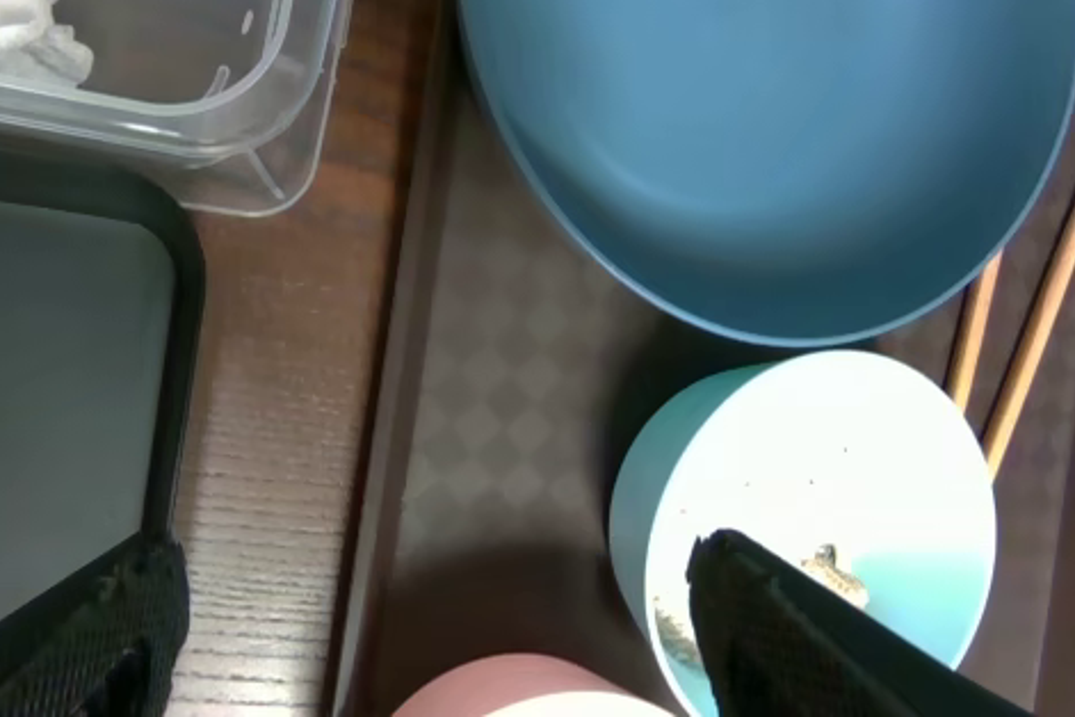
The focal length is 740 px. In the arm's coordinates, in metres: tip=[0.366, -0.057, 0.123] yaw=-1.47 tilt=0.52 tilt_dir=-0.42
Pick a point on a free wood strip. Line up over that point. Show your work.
Free wood strip: pixel (1062, 284)
Where the gripper would land: (313, 418)
Gap right in the picture: about 0.286 m
Gap up in the picture: about 0.043 m
Picture right, in the arm's axes = (cos(yaw), sin(yaw)) = (cos(-1.47), sin(-1.47)) = (0.101, -0.995)
Picture up, in the arm's axes = (-sin(yaw), cos(yaw)) = (0.995, 0.101)
Move = gap right * picture right + gap up * picture up = 0.286 * (0.101, -0.995) + 0.043 * (0.995, 0.101) = (0.072, -0.280) m
Goal = tip + move = (0.366, -0.057) + (0.072, -0.280) = (0.438, -0.337) m
Length of the move = sqrt(0.072^2 + (-0.280)^2) = 0.289 m
Lined up before moving (within 0.02 m)? 0.289 >= 0.02, so no
